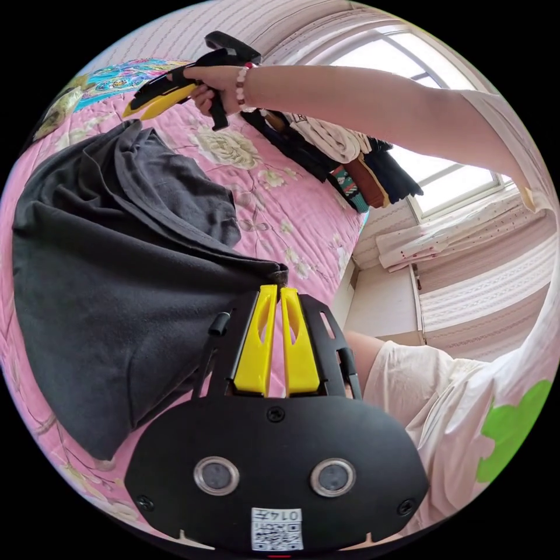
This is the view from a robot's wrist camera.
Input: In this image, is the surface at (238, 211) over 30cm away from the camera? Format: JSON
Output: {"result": false}
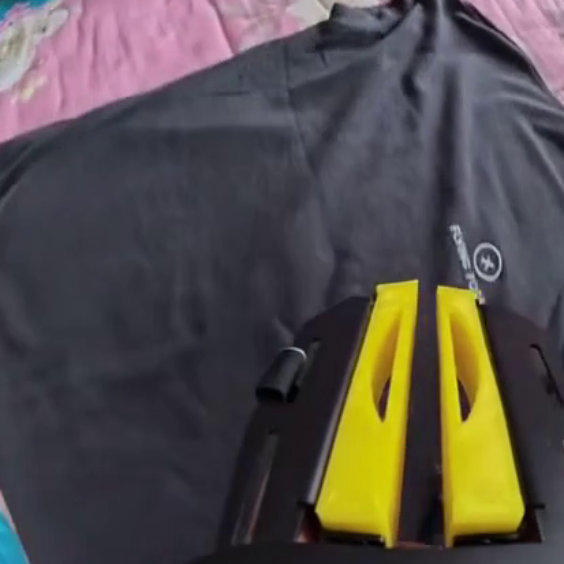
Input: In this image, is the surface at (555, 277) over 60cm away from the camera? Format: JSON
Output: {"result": false}
